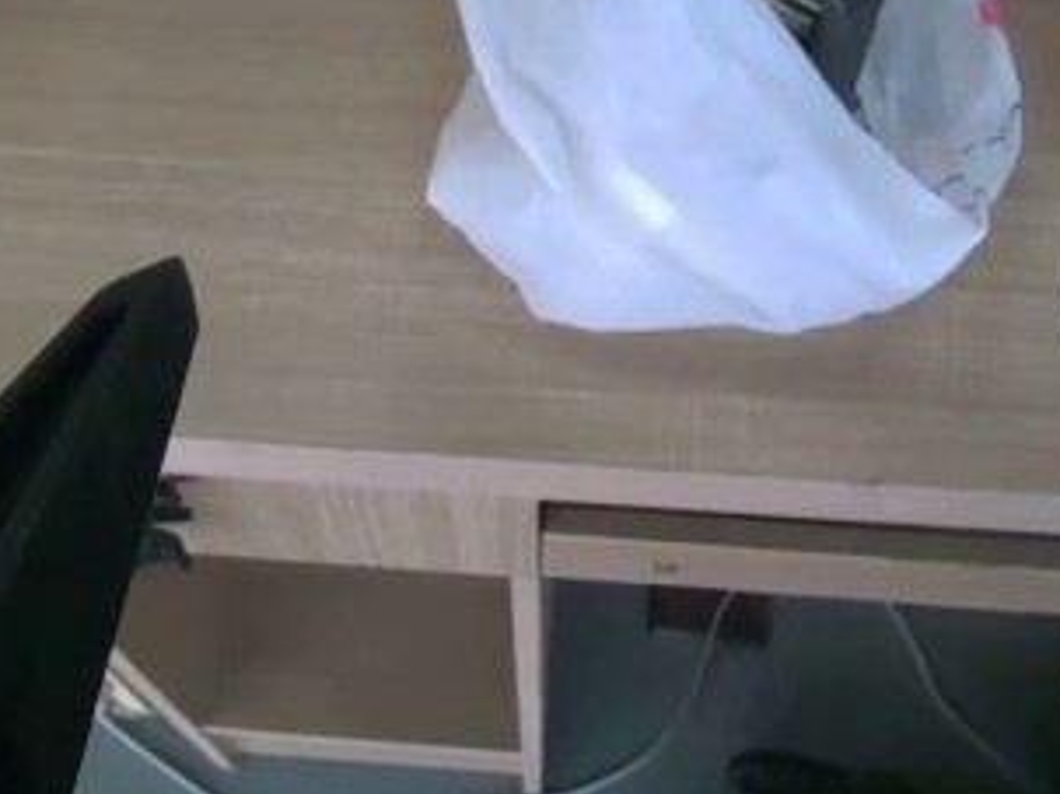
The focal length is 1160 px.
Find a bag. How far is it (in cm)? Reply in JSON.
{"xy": [666, 180], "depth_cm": 38.5}
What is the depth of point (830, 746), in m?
1.035
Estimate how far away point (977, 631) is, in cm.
108.9
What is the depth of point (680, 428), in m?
0.410
